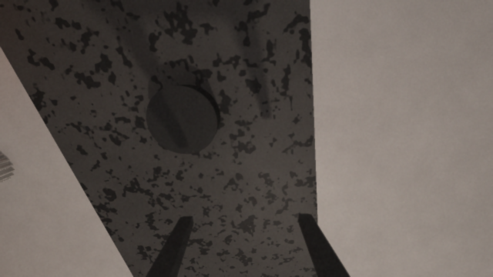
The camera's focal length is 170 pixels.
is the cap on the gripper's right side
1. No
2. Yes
1
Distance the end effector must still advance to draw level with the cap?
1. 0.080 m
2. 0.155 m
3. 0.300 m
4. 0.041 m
4
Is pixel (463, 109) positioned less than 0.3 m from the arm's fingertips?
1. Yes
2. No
1
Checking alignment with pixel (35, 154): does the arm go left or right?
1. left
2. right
1
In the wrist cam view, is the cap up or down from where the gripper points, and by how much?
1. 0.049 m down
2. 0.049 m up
2
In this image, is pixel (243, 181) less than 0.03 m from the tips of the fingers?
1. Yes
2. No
2
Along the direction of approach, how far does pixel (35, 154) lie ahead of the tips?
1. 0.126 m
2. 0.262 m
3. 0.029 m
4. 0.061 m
4
